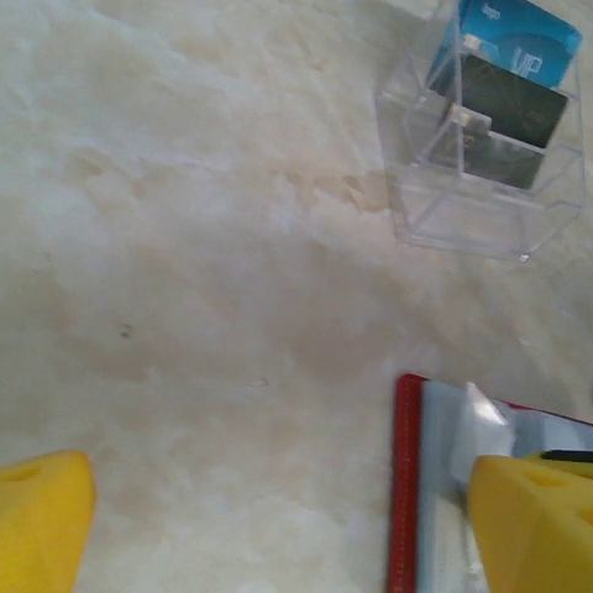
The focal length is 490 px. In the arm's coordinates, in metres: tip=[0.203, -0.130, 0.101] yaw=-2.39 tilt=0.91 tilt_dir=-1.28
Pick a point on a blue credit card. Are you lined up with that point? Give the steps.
Blue credit card: at (514, 37)
Where the gripper would land if lowered straight down: (150, 472)
Offset right in the picture ≈ 0.157 m
Offset up in the picture ≈ 0.220 m
Picture right, in the arm's axes = (cos(yaw), sin(yaw)) = (cos(-2.39), sin(-2.39)) = (-0.731, -0.683)
Picture up, in the arm's axes = (-sin(yaw), cos(yaw)) = (0.683, -0.731)
Move = offset right * picture right + offset up * picture up = 0.157 * (-0.731, -0.683) + 0.220 * (0.683, -0.731) = (0.035, -0.268) m
Goal = tip + move = (0.203, -0.130) + (0.035, -0.268) = (0.238, -0.398) m
Length of the move = sqrt(0.035^2 + (-0.268)^2) = 0.270 m
Lined up (within 0.02 m)? 0.270 >= 0.02, so no
